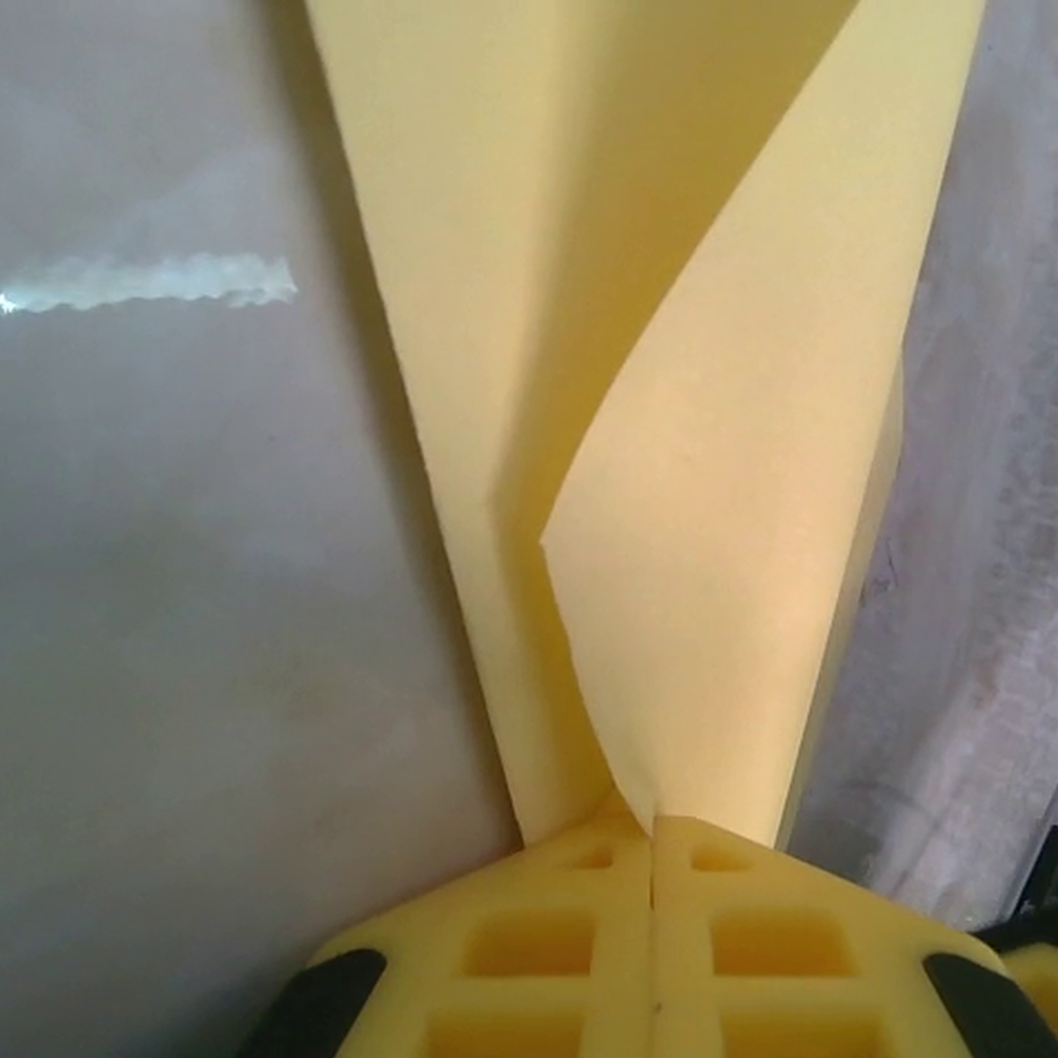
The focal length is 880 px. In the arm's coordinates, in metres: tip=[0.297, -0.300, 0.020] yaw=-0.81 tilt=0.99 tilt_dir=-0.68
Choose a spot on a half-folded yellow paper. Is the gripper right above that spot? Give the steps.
Half-folded yellow paper: pixel (717, 446)
Going straight down, the gripper lands at: (601, 834)
Offset right in the picture ≈ 0.012 m
Offset up in the picture ≈ 0.043 m
Picture right, in the arm's axes = (cos(yaw), sin(yaw)) = (cos(-0.81), sin(-0.81)) = (0.689, -0.724)
Picture up, in the arm's axes = (-sin(yaw), cos(yaw)) = (0.724, 0.689)
Move = offset right × picture right + offset up × picture up = 0.012 × (0.689, -0.724) + 0.043 × (0.724, 0.689) = (0.039, 0.021) m
New position = tip + move = (0.297, -0.300) + (0.039, 0.021) = (0.336, -0.279) m
Distance to move = √(0.039² + 0.021²) = 0.044 m
Lined up (within 0.02 m)? 0.044 ≥ 0.02, so no
